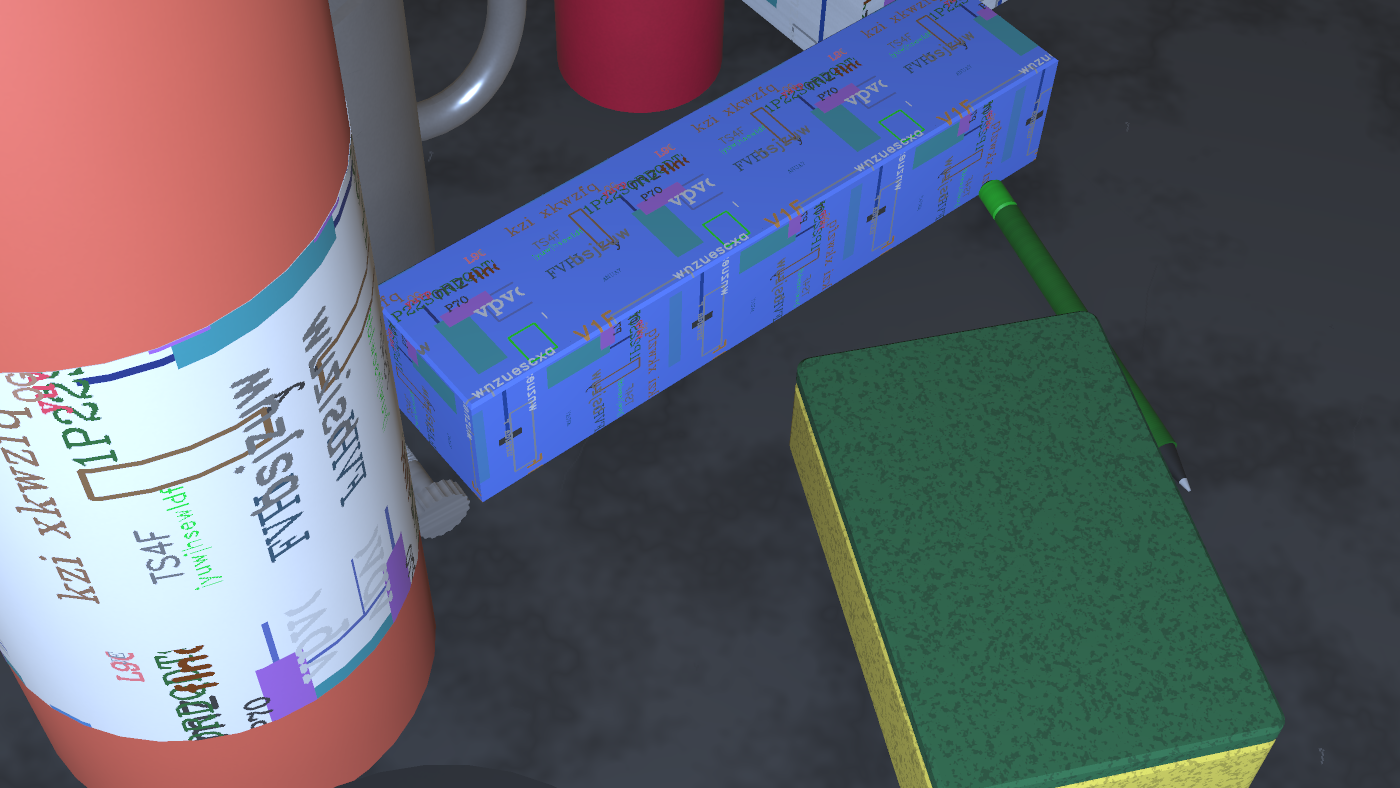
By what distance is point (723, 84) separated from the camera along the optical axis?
0.536 meters

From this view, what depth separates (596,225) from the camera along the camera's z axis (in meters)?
0.451

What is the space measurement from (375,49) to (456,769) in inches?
6.15

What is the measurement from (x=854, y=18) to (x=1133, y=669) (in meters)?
0.210

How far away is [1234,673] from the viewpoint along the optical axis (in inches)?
15.24

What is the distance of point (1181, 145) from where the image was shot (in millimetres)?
526

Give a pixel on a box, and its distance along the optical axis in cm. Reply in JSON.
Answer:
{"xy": [706, 233], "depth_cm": 45.0}

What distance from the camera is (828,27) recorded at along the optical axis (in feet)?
1.734

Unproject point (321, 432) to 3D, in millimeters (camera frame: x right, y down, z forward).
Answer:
(-64, 6, 318)

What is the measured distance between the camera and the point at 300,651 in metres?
0.355

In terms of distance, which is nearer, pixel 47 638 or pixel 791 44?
pixel 47 638

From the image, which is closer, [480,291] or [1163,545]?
[1163,545]

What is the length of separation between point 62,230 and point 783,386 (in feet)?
0.800

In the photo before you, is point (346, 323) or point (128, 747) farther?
point (128, 747)

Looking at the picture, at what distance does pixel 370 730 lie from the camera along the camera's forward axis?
1.298 feet

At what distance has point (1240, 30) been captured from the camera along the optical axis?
55.5 centimetres

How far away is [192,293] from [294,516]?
6.4cm

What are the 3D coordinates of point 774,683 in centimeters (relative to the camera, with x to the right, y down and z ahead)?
(1.7, 6.4, 42.0)
